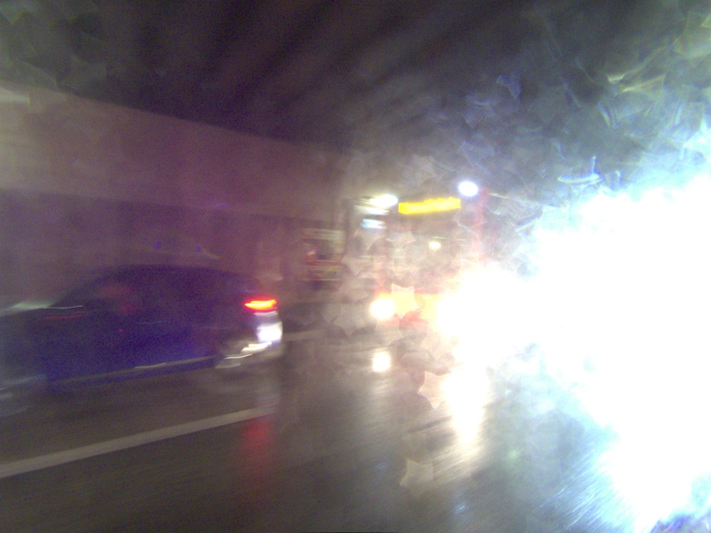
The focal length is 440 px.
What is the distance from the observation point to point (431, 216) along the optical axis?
8.45 metres

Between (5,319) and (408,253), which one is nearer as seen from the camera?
(5,319)

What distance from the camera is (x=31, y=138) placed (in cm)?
870

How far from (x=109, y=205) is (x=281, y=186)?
4.35 m

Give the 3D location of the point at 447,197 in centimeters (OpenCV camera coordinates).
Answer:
(173, -124, 830)

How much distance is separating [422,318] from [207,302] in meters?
4.28

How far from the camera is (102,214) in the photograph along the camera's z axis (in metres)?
9.57

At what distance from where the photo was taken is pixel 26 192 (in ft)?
28.5

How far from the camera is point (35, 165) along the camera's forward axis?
8772 millimetres

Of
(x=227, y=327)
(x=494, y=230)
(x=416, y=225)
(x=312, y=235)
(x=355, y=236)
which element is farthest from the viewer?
(x=355, y=236)

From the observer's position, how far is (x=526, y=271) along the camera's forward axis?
847cm

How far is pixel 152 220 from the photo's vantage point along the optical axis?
10.2 meters

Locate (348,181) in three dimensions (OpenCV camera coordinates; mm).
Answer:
(-220, -2540, 13667)

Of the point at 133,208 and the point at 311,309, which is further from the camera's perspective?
the point at 311,309

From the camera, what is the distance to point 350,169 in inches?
542

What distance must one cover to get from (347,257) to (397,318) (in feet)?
16.8

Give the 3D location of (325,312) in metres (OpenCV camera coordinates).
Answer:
(-0.79, 1.15, 11.63)

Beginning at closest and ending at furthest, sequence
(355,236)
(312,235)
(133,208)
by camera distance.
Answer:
(133,208), (312,235), (355,236)

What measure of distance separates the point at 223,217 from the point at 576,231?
28.1ft

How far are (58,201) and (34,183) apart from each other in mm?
511

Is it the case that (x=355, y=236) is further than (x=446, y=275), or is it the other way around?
(x=355, y=236)

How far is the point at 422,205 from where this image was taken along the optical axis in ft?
28.7

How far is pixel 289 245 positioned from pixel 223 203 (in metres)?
2.16
